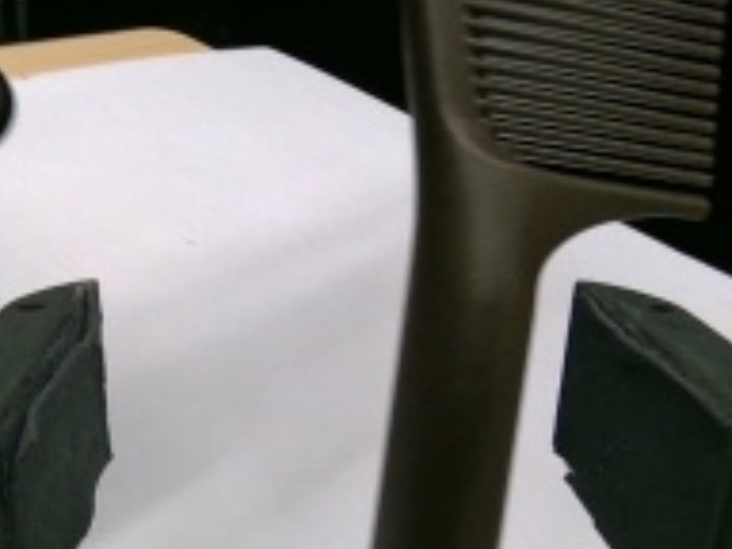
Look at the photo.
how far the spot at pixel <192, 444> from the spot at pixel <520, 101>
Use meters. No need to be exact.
0.17 m
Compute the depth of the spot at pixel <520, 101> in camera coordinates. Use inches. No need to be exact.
I'd estimate 4 in.
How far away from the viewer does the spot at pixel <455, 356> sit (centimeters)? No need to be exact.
Roughly 10 cm from the viewpoint.
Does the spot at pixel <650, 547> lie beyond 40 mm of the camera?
yes
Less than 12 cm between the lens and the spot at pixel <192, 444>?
no
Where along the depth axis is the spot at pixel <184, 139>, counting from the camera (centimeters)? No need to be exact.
About 42 cm from the camera.
